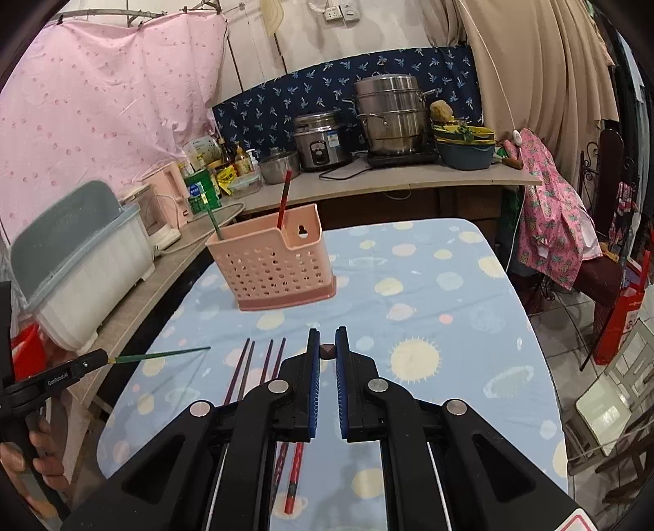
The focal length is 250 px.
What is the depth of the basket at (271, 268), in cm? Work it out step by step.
True size ~ 15.8 cm
Edge pixels: (259, 217), (282, 307)
Apparent size = sqrt((282 - 259)**2 + (307 - 217)**2) = 93 px
Depth = focal length * true size / apparent size = 250 * 15.8 / 93 = 42.5 cm
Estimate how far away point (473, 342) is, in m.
0.28
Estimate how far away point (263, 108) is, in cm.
111.5
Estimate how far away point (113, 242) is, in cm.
41.3
